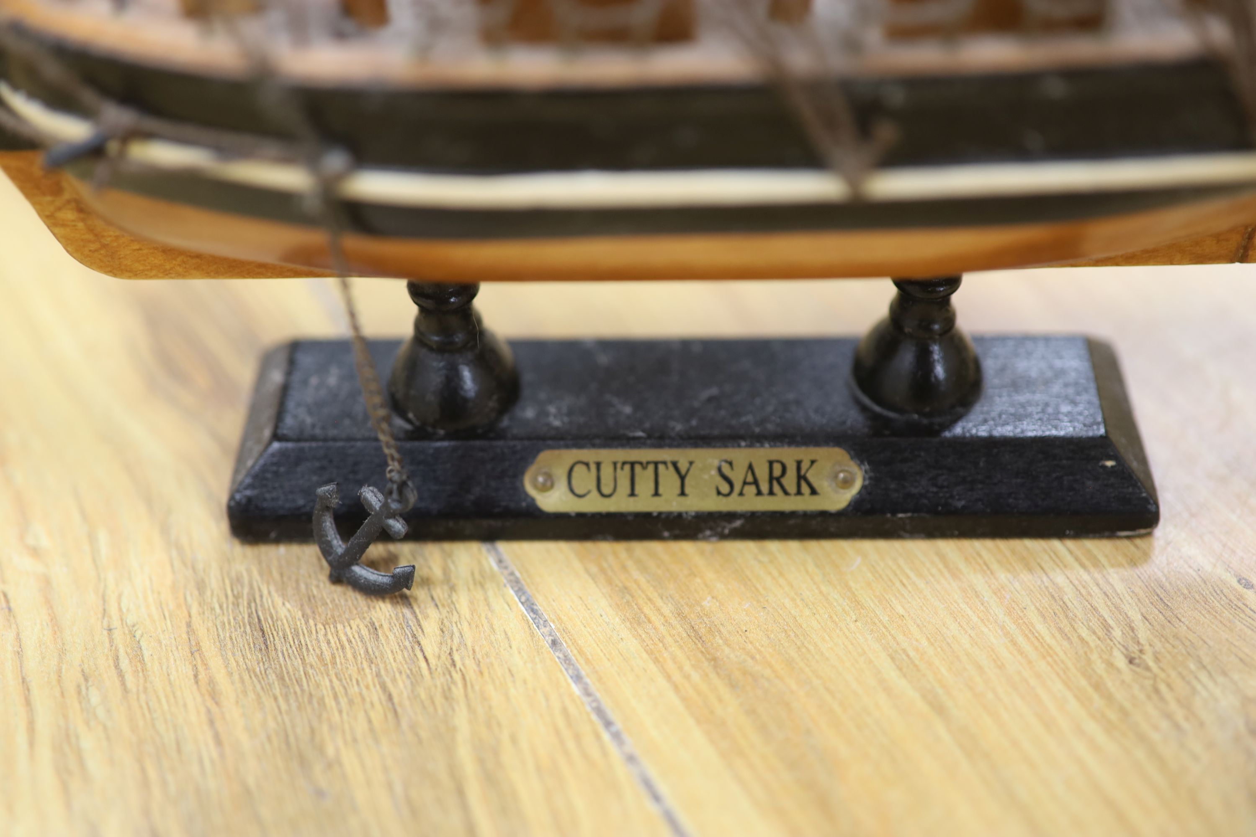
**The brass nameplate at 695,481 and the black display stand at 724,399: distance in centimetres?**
Approx. 1.4 centimeters

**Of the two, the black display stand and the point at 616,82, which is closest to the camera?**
The point at 616,82

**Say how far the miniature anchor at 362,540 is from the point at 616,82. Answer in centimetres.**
Approx. 7.6 centimeters

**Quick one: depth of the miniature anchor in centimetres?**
Approx. 24.6 centimeters

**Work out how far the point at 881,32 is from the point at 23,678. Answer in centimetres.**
Approx. 13.7 centimeters

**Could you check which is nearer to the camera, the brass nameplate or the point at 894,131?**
The point at 894,131

